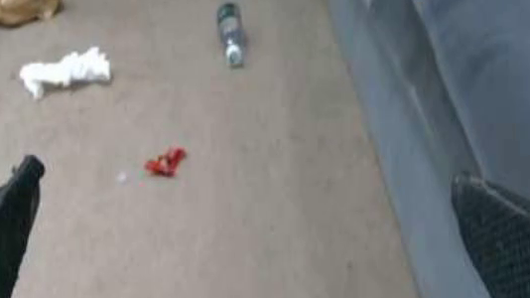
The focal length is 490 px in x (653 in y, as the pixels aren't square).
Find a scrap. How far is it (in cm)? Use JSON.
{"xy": [166, 162], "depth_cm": 83.6}
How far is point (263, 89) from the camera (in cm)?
100.2
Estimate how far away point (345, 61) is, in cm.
105.1
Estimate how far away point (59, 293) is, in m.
0.646
